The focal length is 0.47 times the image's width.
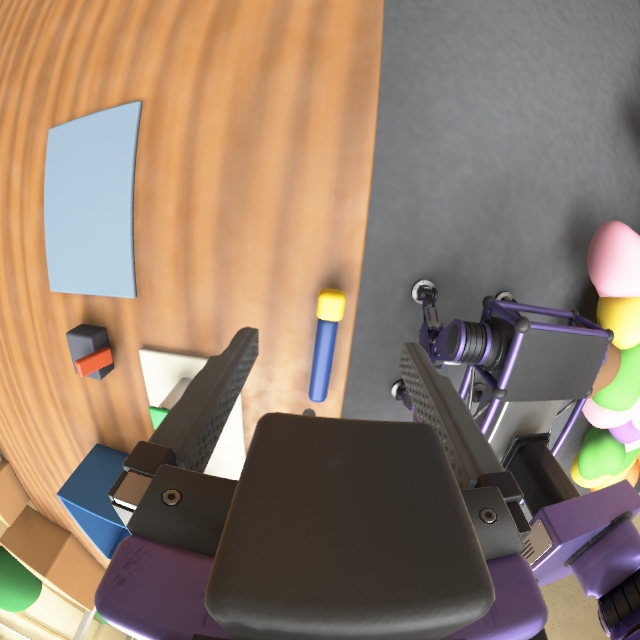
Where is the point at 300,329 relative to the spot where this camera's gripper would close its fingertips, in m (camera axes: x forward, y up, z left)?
(0.133, 0.007, 0.025)

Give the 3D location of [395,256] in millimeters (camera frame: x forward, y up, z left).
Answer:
(1007, 220, -261)

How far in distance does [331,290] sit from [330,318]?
0.082ft

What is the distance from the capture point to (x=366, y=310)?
107.8cm

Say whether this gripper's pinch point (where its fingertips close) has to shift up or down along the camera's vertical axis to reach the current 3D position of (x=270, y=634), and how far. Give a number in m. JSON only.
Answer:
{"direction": "down", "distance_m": 0.016}

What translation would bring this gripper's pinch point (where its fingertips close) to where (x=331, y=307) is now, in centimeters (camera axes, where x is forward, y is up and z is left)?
(9.1, 2.7, -0.4)

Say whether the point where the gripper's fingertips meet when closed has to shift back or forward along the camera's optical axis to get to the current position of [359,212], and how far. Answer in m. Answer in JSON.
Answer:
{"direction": "forward", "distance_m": 0.092}

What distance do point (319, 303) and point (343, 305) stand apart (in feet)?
0.068

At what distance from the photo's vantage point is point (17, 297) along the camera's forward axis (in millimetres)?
300

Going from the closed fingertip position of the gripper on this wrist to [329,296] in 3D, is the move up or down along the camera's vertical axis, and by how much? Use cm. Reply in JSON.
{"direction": "up", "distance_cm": 3.6}

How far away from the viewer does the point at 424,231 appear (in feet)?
3.187

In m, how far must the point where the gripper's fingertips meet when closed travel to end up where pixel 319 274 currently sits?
0.128

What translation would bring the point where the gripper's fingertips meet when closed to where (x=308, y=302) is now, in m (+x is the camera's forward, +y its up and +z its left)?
(0.123, 0.033, 0.017)

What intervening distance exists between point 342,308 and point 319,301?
0.021 m

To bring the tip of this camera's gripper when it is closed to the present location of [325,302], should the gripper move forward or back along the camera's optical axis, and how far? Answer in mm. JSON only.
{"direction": "forward", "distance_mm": 90}

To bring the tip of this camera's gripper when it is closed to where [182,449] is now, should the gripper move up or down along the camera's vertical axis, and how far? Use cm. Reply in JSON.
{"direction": "down", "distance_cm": 2.1}

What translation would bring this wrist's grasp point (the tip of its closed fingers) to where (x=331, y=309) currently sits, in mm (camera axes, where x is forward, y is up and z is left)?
(92, 25, -4)

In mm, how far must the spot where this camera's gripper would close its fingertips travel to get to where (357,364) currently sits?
1009

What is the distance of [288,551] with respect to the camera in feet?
0.083

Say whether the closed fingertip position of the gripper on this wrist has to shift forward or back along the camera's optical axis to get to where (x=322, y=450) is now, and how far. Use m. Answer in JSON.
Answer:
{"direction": "back", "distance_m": 0.127}
